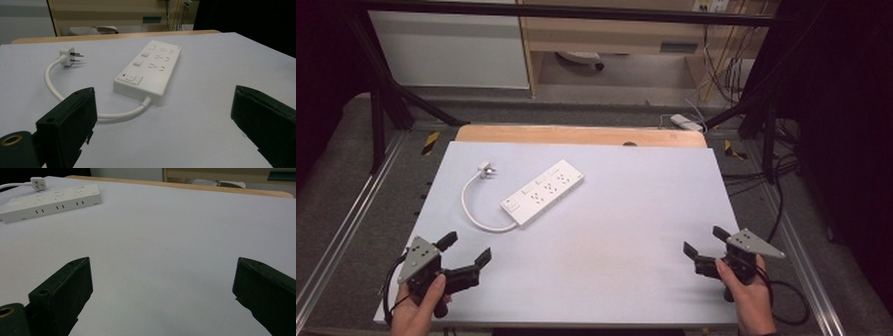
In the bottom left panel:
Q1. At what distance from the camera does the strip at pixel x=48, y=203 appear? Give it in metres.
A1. roughly 0.349 m

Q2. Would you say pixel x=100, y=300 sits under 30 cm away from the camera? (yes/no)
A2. yes

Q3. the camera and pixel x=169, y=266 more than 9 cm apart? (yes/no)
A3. yes

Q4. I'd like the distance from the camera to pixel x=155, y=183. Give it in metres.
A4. roughly 0.520 m

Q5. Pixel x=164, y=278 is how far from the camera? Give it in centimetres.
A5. roughly 18.9 cm

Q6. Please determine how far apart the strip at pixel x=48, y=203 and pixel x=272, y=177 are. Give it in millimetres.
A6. roughly 1399 mm

